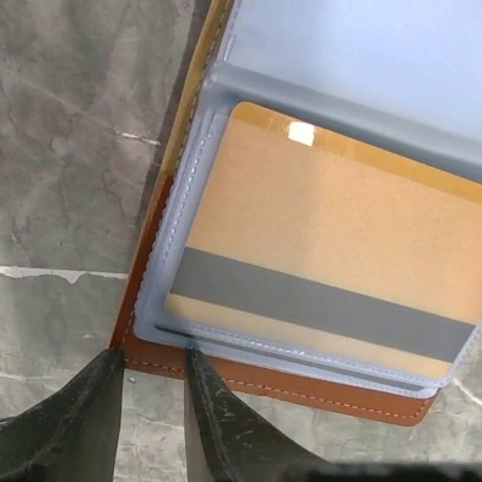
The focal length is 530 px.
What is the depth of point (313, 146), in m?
0.12
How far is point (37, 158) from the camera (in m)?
0.13
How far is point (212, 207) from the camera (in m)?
0.12
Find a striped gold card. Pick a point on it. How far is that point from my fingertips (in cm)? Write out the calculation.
Where the fingertips would meet: pixel (152, 359), depth ≈ 14.9 cm
Striped gold card: pixel (353, 252), depth ≈ 13.2 cm
Forward = object depth − fingertip depth = 13.2 − 14.9 = -1.7 cm
Right of the fingertips ≈ 5.1 cm
Down from the fingertips ≈ -2.9 cm
Straight-line distance = √(forward² + right² + down²) = √((-1.7)² + 5.1² + (-2.9)²) = 6.1 cm
